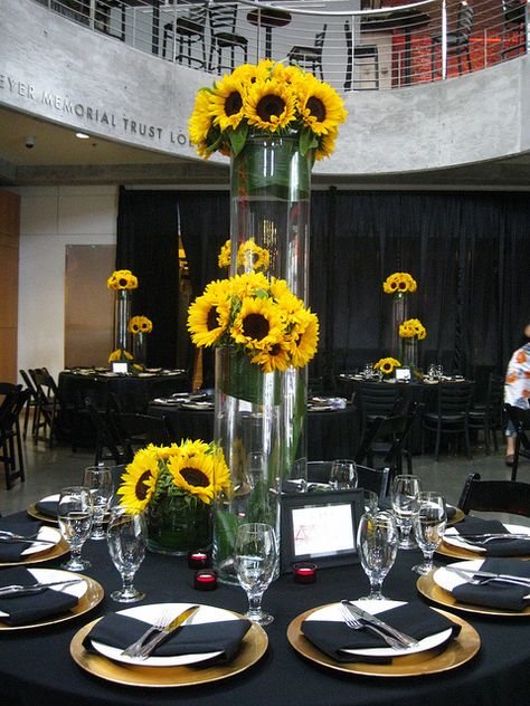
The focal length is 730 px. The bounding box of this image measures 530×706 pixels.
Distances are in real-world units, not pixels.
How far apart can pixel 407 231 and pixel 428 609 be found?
11.5 metres

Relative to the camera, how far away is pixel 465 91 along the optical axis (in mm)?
9570

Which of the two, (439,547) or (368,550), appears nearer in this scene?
(368,550)

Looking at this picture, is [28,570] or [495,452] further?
[495,452]

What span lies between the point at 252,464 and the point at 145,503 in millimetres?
324

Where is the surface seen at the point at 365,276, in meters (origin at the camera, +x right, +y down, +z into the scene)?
(1.75, -1.34, 12.79)

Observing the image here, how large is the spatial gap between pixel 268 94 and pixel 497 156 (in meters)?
8.08

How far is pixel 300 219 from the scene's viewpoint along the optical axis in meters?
2.24

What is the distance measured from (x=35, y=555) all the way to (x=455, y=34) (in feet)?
36.0

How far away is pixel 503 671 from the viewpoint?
51.4 inches

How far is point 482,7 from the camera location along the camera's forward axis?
37.7 ft

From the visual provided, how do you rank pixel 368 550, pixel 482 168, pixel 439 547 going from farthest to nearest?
pixel 482 168, pixel 439 547, pixel 368 550

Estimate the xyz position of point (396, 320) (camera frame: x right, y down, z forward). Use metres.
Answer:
(1.71, -0.43, 9.50)

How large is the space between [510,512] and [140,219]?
424 inches

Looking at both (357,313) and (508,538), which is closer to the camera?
(508,538)

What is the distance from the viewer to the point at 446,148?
9891mm

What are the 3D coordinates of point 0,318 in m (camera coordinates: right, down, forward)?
(-4.28, -0.55, 11.82)

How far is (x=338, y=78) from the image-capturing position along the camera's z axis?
37.8ft

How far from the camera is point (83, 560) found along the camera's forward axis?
1.91m

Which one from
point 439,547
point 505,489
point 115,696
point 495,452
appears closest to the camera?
point 115,696

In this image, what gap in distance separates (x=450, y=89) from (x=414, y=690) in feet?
31.8

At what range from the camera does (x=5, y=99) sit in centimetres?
749

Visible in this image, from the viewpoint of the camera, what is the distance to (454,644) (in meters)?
1.38
